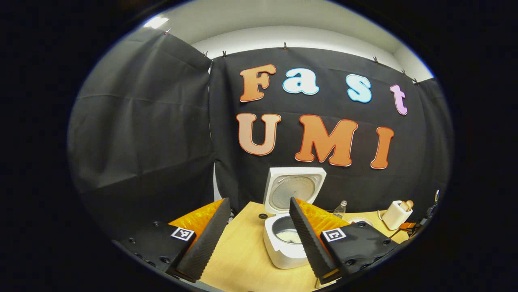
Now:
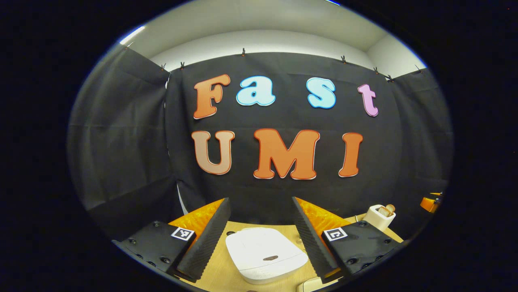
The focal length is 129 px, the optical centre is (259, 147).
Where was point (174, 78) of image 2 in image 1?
[217, 65]
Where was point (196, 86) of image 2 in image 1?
[241, 72]
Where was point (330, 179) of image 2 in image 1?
[362, 169]
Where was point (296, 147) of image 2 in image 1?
[336, 134]
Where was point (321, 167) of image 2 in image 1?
[356, 156]
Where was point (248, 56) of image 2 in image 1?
[290, 50]
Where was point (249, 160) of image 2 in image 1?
[292, 142]
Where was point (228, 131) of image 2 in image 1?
[275, 114]
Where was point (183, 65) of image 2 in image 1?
[225, 53]
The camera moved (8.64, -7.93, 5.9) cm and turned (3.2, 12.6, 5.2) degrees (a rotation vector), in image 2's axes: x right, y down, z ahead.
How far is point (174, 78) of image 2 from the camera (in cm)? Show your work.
Same point in image 1: (217, 65)
Lens distortion: too large to triangulate
Depth ≈ 78.2 cm
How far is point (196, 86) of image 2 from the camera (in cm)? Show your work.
Same point in image 1: (241, 72)
Lens distortion: too large to triangulate
Depth ≈ 76.0 cm
